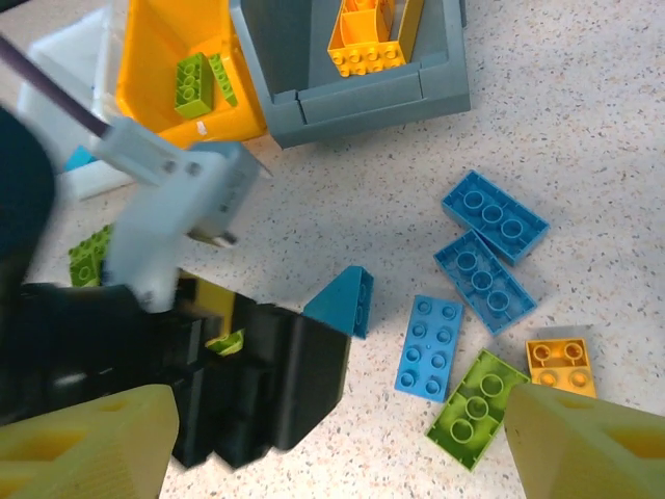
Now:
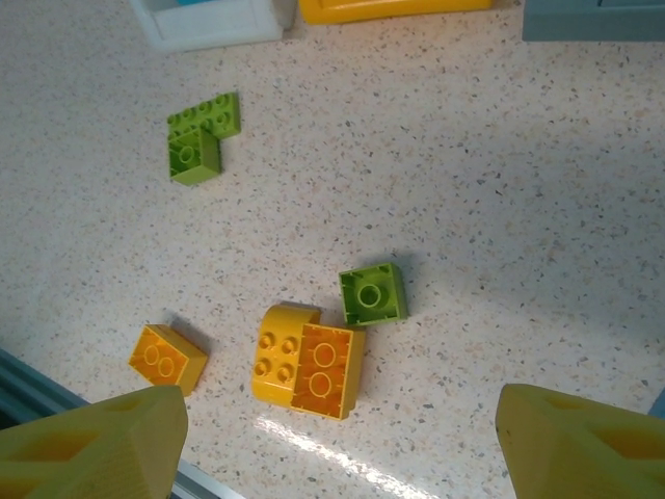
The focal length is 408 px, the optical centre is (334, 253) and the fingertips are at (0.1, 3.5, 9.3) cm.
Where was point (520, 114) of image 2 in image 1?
[300, 190]
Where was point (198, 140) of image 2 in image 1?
[92, 262]
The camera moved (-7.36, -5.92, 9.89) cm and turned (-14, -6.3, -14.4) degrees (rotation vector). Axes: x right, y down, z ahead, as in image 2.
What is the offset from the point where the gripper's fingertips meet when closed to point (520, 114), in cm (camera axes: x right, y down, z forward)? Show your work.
Match in image 1: (300, 190)
Lens distortion: small
With the camera's turn undone = (300, 190) rotated by (14, 6.3, 14.4) degrees = (375, 81)
Shift in x = 375 - 520 = -145 px
Pixels from centre = 375 - 334 = 41 px
Depth = (focal length * move right - pixels from centre * move ahead) / shift = (408 * (-7.36) - 41 * 9.89) / (-145) = (-3002.88 - 405.49) / (-145) = -3408.37 / (-145) = 23.5 cm
Right of the camera = (x - centre x) * depth / focal length = (520 - 334) * 23.5 / 408 = 10.7 cm
Down from the camera = (y - centre y) * depth / focal length = (114 - 253) * 23.5 / 408 = -8.0 cm
Offset = (right, down, depth) - fingertips = (10.7, -8.0, 23.5) - (0.1, 3.5, 9.3) = (10.6, -11.5, 14.2) cm
Between the fingers? no
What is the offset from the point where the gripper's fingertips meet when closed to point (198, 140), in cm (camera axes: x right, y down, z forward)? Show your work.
Match in image 1: (92, 262)
Lens distortion: small
With the camera's turn undone = (92, 262) rotated by (14, 6.3, 14.4) degrees = (158, 109)
Shift in x = 158 - 198 = -40 px
Pixels from centre = 158 - 334 = -176 px
Depth = (focal length * move right - pixels from centre * move ahead) / shift = (408 * (-7.36) - (-176) * 9.89) / (-40) = (-3002.88 - (-1740.64)) / (-40) = -1262.24 / (-40) = 31.6 cm
Right of the camera = (x - centre x) * depth / focal length = (198 - 334) * 31.6 / 408 = -10.5 cm
Down from the camera = (y - centre y) * depth / focal length = (140 - 253) * 31.6 / 408 = -8.8 cm
Offset = (right, down, depth) - fingertips = (-10.5, -8.8, 31.6) - (0.1, 3.5, 9.3) = (-10.6, -12.3, 22.3) cm
Between the fingers? no
